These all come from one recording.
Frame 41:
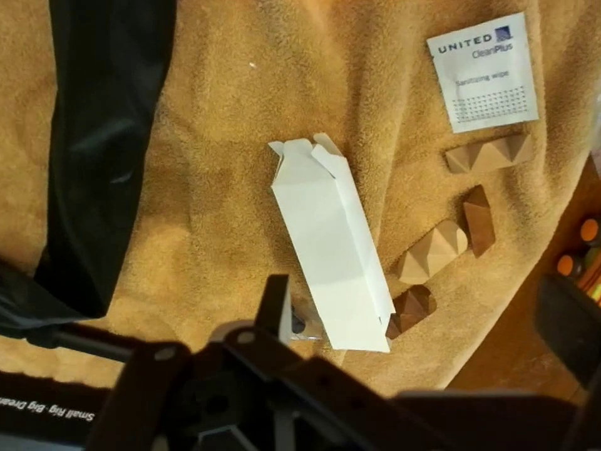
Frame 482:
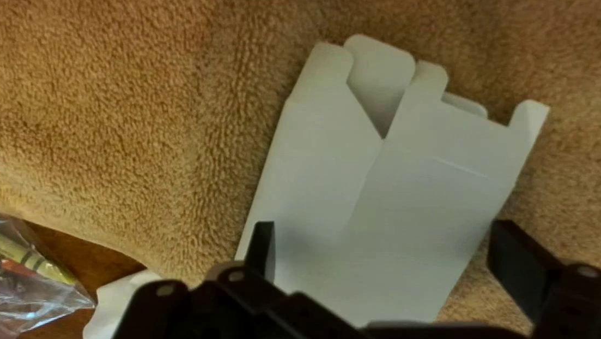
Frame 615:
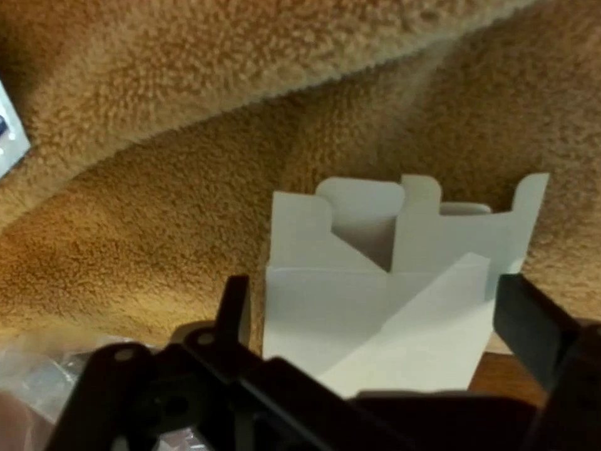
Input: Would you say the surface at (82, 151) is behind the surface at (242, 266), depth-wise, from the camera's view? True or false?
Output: false
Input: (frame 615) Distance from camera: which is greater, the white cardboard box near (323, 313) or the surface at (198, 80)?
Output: the white cardboard box near (323, 313)
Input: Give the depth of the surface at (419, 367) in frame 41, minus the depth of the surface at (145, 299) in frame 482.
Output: 403mm
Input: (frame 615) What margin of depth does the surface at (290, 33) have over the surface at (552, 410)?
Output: 28mm
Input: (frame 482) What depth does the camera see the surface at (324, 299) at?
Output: 162mm
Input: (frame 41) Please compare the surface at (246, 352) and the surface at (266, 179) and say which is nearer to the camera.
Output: the surface at (246, 352)
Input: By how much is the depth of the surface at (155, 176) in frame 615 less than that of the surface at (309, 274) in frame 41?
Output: 199mm
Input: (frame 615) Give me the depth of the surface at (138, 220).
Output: 177mm
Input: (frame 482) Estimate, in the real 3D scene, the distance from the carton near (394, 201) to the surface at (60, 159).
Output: 147mm
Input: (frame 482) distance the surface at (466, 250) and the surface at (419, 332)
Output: 71mm
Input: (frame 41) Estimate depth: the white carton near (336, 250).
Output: 346mm
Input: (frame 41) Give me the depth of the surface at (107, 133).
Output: 307mm
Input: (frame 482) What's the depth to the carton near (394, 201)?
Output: 147mm
